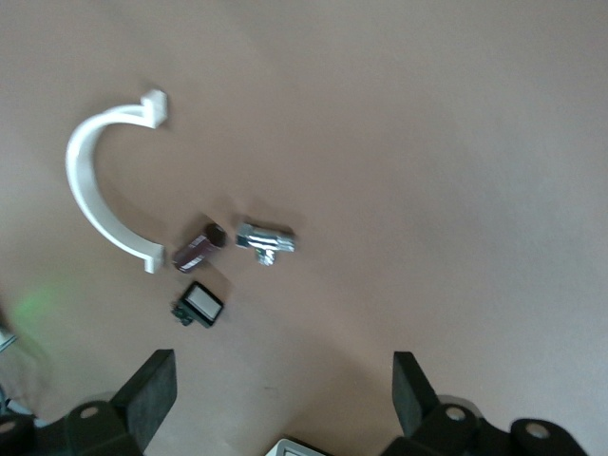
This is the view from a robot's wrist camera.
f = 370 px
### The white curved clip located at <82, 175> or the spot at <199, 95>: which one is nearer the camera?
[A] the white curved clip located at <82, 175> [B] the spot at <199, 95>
B

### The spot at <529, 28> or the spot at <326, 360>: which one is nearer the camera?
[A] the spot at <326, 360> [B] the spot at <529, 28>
B

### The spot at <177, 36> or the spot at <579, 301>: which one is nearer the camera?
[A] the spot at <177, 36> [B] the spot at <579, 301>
A

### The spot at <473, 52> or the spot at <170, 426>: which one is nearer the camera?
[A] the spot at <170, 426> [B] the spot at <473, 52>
B

